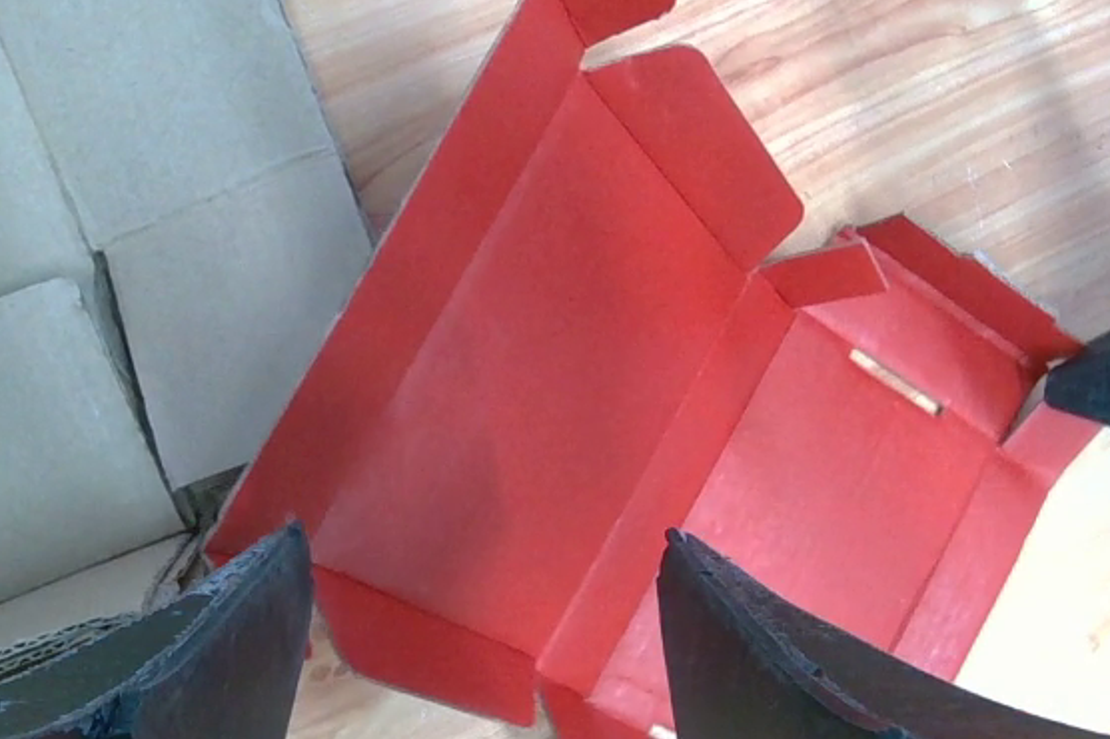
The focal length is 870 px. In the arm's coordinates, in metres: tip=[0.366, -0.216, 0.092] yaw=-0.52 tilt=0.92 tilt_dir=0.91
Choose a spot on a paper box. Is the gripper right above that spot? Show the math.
Paper box: pixel (591, 384)
Spot straight below the gripper: (444, 526)
Offset right in the image ≈ 0.038 m
Offset up in the image ≈ 0.034 m
Image right, in the arm's axes = (cos(yaw), sin(yaw)) = (cos(-0.52), sin(-0.52)) = (0.868, -0.497)
Image up, in the arm's axes = (-sin(yaw), cos(yaw)) = (0.497, 0.868)
Move = offset right × image right + offset up × image up = 0.038 × (0.868, -0.497) + 0.034 × (0.497, 0.868) = (0.050, 0.011) m
Goal = tip + move = (0.366, -0.216) + (0.050, 0.011) = (0.416, -0.205) m
Distance to move = √(0.050² + 0.011²) = 0.051 m
Lined up (within 0.02 m)? 0.051 ≥ 0.02, so no
